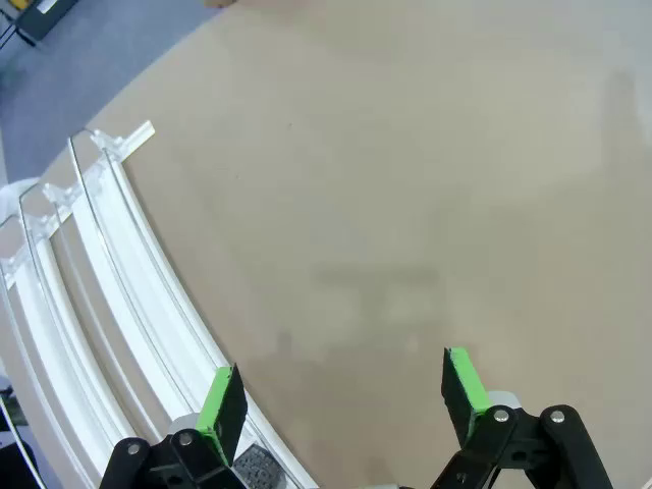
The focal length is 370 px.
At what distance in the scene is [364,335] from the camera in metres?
0.240

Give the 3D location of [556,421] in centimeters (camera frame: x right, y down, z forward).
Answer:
(6.3, 4.5, 8.4)

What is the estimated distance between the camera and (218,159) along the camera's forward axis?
269 mm

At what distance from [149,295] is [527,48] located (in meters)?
0.373

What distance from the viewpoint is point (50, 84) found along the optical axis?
1.136 metres

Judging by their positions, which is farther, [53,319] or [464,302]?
[53,319]

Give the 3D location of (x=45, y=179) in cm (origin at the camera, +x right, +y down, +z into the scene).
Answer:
(-30.4, -8.8, 29.8)

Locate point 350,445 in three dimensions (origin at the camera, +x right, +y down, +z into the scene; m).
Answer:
(0.012, 0.125, 0.232)

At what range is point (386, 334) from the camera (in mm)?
238

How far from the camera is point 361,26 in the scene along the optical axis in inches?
10.57

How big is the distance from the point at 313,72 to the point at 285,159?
79 millimetres

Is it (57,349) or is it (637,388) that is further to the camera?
(57,349)

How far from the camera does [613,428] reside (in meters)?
0.206

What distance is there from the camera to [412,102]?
0.255m

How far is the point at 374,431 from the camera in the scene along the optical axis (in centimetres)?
23.1

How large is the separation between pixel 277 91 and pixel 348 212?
118mm

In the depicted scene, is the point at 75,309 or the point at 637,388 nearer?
the point at 637,388

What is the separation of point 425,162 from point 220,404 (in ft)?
0.685

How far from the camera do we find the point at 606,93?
235 mm

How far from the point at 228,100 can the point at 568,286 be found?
299 mm

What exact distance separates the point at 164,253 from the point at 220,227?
0.051 meters
